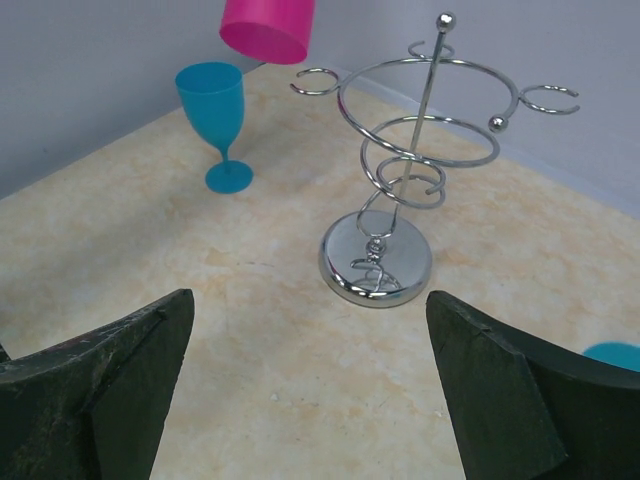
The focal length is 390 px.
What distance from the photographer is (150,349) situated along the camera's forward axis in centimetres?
11.1

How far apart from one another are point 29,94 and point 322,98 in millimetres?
482

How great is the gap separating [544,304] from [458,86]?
400 millimetres

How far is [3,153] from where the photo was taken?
1.996 feet

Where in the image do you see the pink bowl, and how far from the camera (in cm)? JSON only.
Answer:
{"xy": [265, 27], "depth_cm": 33.5}

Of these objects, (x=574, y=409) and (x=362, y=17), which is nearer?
(x=574, y=409)

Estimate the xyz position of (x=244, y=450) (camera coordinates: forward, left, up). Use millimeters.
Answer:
(376, 73, -200)

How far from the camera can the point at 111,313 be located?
46.4 centimetres

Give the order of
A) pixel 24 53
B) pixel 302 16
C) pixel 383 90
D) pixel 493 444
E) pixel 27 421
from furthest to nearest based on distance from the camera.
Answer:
pixel 383 90 → pixel 24 53 → pixel 302 16 → pixel 493 444 → pixel 27 421

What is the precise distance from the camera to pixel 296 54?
369 mm

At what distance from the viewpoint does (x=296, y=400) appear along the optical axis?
0.406 metres

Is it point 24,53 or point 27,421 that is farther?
point 24,53

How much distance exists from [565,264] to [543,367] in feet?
1.731

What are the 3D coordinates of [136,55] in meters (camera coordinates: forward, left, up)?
(0.686, 0.324, 0.332)

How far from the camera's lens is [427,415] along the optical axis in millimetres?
399

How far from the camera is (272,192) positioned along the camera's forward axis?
59.4 centimetres

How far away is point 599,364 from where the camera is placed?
0.267 ft

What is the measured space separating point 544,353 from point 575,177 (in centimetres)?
65.7
